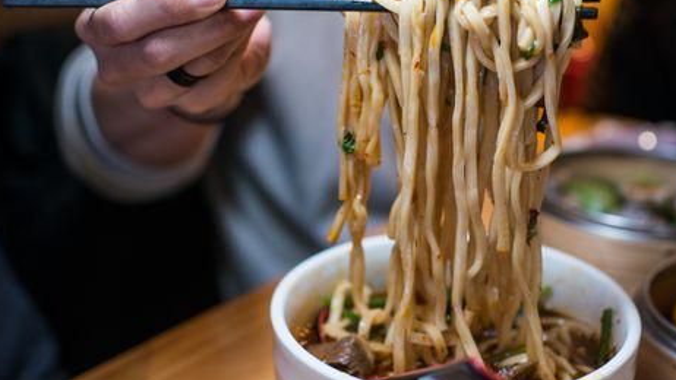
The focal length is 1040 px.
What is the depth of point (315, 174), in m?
0.752
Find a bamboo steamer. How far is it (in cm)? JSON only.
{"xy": [643, 241], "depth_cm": 57.0}
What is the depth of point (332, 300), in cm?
47.9
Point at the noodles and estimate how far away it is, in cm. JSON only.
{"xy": [454, 161], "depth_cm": 43.8}
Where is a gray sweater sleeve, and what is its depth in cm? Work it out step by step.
Pixel: (100, 151)
Opposite edges: (56, 89), (164, 195)
Size in the image = √((164 - 56)² + (195 - 89)²) = 151 px
Real size ≈ 9.2 cm
Distance from the camera = focal length · real size / size in the image = 1040 · 9.2 / 151 = 63.4 cm
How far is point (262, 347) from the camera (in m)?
0.521
